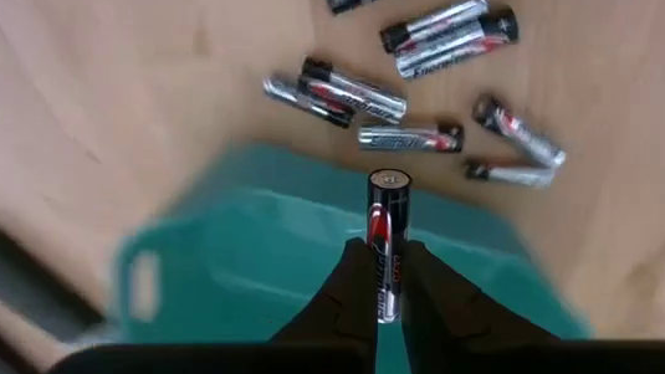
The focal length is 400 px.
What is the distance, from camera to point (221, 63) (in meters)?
0.186

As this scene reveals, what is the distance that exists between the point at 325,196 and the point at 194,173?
0.296 feet

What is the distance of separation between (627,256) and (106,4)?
0.982ft

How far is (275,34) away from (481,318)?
0.150 meters

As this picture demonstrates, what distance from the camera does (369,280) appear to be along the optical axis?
80mm

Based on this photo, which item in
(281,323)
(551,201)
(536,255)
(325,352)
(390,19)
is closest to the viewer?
(325,352)

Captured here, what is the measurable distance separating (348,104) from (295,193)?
0.049 m

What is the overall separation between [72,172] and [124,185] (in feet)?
0.094

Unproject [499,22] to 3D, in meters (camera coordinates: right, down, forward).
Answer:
(0.066, -0.065, 0.156)

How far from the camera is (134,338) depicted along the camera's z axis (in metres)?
0.196

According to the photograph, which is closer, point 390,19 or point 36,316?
point 390,19

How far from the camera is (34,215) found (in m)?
0.255

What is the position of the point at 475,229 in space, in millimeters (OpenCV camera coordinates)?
(67, 20, 186)

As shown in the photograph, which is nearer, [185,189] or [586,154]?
[586,154]

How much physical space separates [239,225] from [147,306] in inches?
4.62

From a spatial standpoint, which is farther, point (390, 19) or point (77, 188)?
point (77, 188)

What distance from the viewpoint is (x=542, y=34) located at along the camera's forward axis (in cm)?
16.3

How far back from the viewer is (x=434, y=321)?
6.8cm

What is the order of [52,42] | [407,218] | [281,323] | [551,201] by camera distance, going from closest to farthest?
[407,218]
[52,42]
[551,201]
[281,323]

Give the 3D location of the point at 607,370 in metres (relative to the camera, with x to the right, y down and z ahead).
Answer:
(0.024, 0.016, 0.033)

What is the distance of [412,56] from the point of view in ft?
0.546

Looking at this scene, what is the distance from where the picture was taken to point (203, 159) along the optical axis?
21.7 centimetres

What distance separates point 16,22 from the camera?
0.185 m
